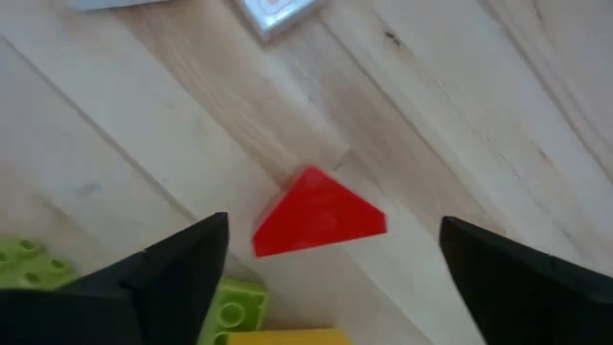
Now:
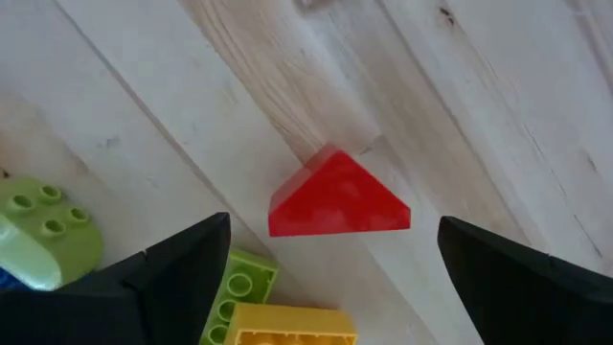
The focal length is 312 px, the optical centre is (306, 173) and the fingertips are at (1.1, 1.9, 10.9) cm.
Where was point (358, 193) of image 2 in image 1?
[335, 205]
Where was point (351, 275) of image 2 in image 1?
[341, 288]
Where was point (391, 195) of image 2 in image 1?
[366, 203]
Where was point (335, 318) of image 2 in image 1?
[330, 335]
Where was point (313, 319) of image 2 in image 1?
[308, 339]
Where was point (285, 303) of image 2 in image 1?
[280, 327]
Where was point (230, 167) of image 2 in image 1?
[209, 197]
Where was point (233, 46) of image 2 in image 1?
[203, 87]
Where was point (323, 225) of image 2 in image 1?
[305, 240]
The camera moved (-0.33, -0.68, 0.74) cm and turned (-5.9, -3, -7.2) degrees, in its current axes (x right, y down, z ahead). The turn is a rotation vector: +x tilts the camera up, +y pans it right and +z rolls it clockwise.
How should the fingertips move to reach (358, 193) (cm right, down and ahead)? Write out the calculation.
In image 1: (335, 205)
Lens distortion: small
With the camera's turn undone = (335, 205) rotated by (5.9, 3, 7.2) degrees = (349, 177)
Parallax in y = 177 - 193 = -16 px
Pixels from centre = 177 - 173 = 4 px
Depth = (focal length * move down - pixels from centre * move ahead) / parallax = (312 * (-0.68) - 4 * 0.74) / (-16) = (-212.16 - 2.96) / (-16) = -215.12 / (-16) = 13.4 cm
Right of the camera = (x - centre x) * depth / focal length = (358 - 306) * 13.4 / 312 = 2.2 cm
Down from the camera = (y - centre y) * depth / focal length = (193 - 173) * 13.4 / 312 = 0.9 cm
Offset = (right, down, depth) - fingertips = (2.2, 0.9, 13.4) - (1.1, 1.9, 10.9) = (1.1, -1.0, 2.5) cm
Between the fingers? no
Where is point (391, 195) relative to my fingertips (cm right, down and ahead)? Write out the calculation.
In image 1: (366, 203)
Lens distortion: small
With the camera's turn undone = (366, 203) rotated by (5.9, 3, 7.2) degrees = (380, 179)
Parallax in y = 179 - 195 = -16 px
Pixels from centre = 179 - 173 = 6 px
Depth = (focal length * move down - pixels from centre * move ahead) / parallax = (312 * (-0.68) - 6 * 0.74) / (-16) = (-212.16 - 4.44) / (-16) = -216.6 / (-16) = 13.5 cm
Right of the camera = (x - centre x) * depth / focal length = (391 - 306) * 13.5 / 312 = 3.7 cm
Down from the camera = (y - centre y) * depth / focal length = (195 - 173) * 13.5 / 312 = 1.0 cm
Offset = (right, down, depth) - fingertips = (3.7, 1.0, 13.5) - (1.1, 1.9, 10.9) = (2.6, -0.9, 2.6) cm
Between the fingers? no
